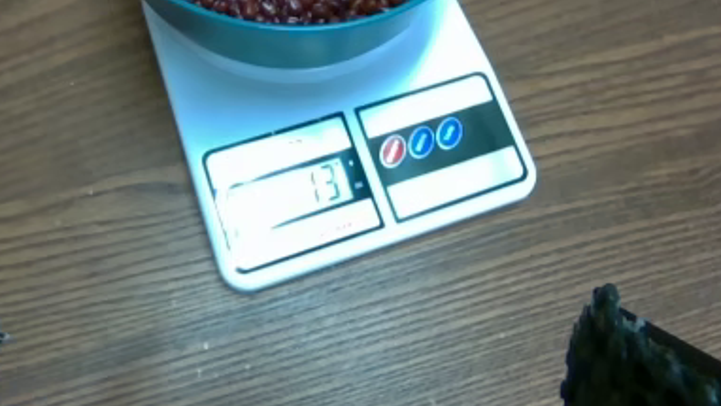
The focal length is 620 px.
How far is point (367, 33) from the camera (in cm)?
22.2
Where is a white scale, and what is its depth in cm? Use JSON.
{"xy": [357, 152], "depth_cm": 27.9}
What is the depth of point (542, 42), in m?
0.331
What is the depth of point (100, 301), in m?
0.264
